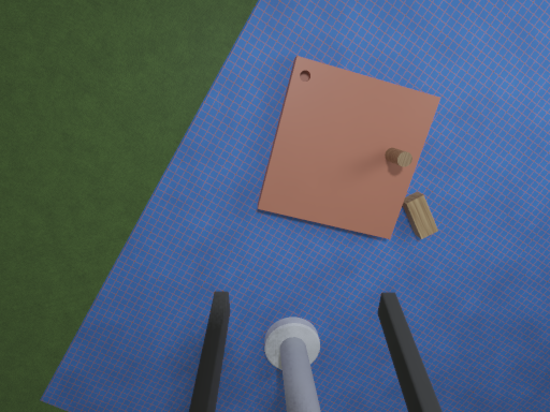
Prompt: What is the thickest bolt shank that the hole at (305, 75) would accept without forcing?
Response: About 0.6 in

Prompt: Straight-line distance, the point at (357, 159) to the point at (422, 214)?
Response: About 5.2 in

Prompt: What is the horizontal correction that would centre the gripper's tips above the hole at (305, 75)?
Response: About 4.6 in

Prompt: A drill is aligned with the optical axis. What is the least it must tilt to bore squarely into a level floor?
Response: About 16 degrees

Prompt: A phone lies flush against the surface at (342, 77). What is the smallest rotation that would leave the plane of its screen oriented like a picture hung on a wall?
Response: About 90 degrees

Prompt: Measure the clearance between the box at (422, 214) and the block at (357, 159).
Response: About 0.2 in

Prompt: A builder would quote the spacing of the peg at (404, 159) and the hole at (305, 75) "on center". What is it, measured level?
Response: About 6.3 in

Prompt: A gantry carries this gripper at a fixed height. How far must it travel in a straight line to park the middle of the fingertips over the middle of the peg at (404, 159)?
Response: About 7.0 in

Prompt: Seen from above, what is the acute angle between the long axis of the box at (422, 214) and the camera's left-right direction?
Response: About 63 degrees

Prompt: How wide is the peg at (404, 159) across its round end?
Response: About 0.8 in

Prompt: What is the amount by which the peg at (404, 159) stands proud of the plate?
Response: About 1.8 in

